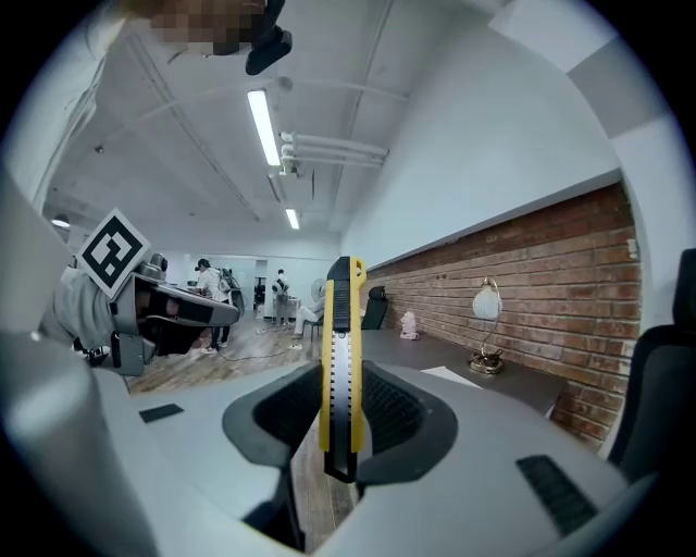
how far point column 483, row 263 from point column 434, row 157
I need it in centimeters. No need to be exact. 83
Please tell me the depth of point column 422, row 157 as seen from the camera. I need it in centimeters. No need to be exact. 107
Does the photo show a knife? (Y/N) Y.
